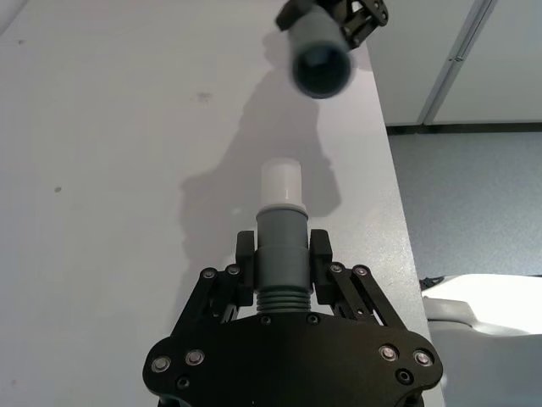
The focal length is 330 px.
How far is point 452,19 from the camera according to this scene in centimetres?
94.8

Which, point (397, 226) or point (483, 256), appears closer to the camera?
point (397, 226)

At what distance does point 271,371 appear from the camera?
0.100 m

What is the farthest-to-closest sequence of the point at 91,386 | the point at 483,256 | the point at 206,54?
the point at 483,256, the point at 206,54, the point at 91,386

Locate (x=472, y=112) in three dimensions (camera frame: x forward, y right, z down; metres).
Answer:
(1.217, 0.747, -0.339)

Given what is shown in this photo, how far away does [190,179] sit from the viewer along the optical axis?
31.1 centimetres

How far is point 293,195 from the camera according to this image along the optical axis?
17.1 cm

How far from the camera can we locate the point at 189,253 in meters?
0.260

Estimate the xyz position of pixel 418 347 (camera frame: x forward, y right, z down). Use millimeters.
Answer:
(106, 48, 46)

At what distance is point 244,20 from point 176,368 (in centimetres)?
52.4

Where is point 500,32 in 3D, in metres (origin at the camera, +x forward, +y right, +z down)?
(0.978, 0.681, -0.509)

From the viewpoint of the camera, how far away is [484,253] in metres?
1.019

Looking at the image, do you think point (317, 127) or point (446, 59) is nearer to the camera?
point (317, 127)

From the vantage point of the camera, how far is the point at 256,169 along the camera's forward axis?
33.0 cm

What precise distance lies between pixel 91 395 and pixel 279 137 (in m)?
0.275

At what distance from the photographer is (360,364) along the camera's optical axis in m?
0.101

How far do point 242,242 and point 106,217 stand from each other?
0.158 m

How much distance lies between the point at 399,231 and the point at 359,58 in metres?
0.284

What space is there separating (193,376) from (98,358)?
0.460 feet

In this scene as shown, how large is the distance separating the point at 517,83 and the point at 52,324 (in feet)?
4.661

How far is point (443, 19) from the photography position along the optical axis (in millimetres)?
948

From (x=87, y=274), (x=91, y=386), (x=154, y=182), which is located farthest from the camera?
(x=154, y=182)
